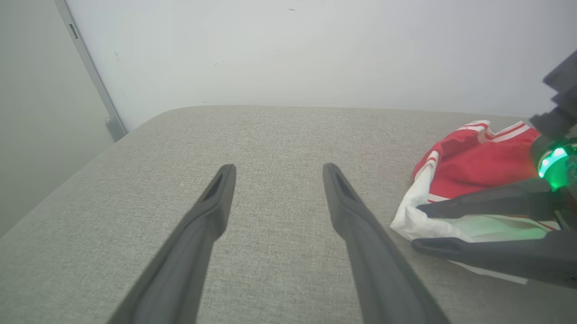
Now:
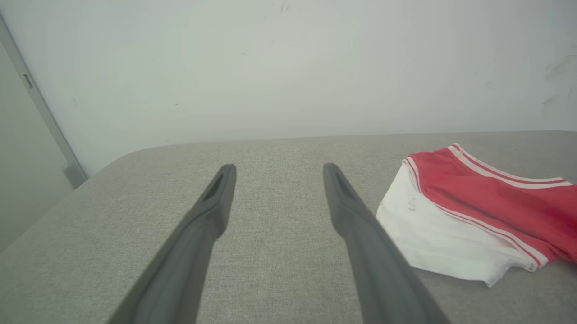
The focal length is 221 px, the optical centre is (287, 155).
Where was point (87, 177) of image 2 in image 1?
[127, 131]
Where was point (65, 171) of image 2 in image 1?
[107, 124]
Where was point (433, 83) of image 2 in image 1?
[505, 57]
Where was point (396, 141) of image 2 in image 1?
[459, 119]
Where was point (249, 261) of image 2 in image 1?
[299, 229]
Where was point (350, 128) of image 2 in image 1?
[399, 103]
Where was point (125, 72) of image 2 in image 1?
[166, 25]
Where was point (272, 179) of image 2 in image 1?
[319, 146]
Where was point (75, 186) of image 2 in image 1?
[115, 139]
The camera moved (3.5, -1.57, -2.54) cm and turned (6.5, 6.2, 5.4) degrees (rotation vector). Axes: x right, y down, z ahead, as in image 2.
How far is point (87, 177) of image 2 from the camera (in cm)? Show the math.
In image 1: (127, 131)
Lens distortion: too large to triangulate
Depth ≈ 75.8 cm
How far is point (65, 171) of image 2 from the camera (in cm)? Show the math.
In image 1: (107, 124)
Lens distortion: too large to triangulate
Depth ≈ 68.3 cm
